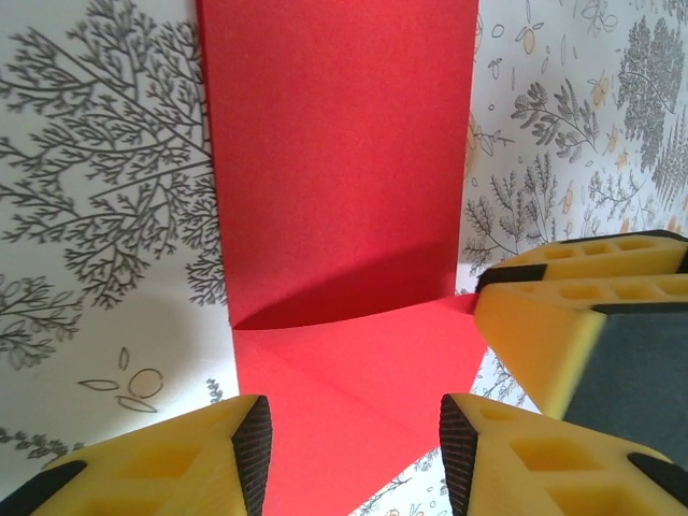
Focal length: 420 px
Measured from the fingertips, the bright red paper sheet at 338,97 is eight centimetres away.
